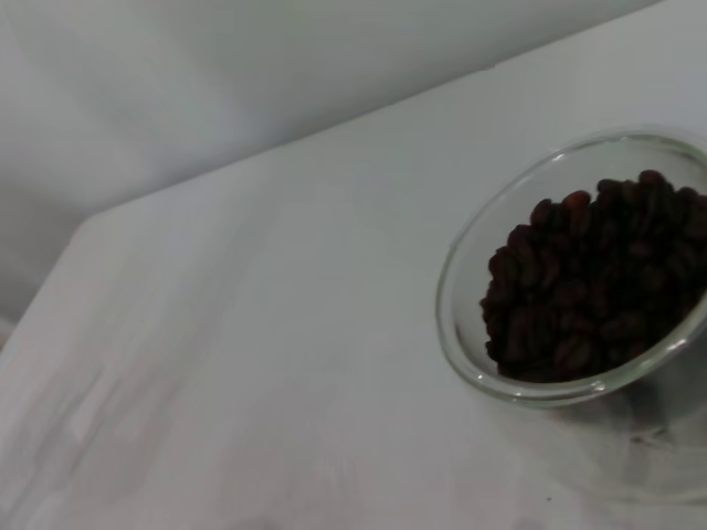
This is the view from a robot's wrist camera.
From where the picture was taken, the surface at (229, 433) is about 37.9 cm away.
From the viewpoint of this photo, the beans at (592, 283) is 20.0 cm away.
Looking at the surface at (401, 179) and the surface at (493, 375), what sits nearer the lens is the surface at (493, 375).
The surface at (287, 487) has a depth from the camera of 32.2 cm.
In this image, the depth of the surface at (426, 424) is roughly 28.7 cm.
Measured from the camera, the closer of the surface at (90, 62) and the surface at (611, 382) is the surface at (611, 382).
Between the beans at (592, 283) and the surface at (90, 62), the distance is 46.4 cm.
